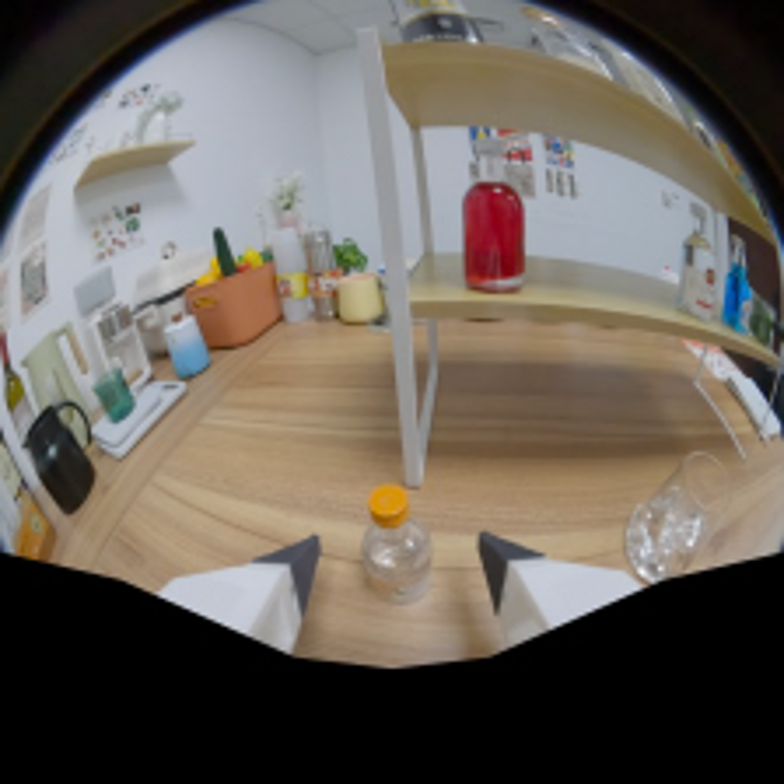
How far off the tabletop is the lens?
0.208m
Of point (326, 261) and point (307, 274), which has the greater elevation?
point (326, 261)
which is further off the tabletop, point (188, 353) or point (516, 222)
point (516, 222)
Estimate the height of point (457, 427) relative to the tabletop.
0.000m
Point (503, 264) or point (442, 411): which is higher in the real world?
point (503, 264)
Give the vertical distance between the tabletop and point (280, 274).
0.120m
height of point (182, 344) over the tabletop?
0.069m
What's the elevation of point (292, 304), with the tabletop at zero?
0.046m
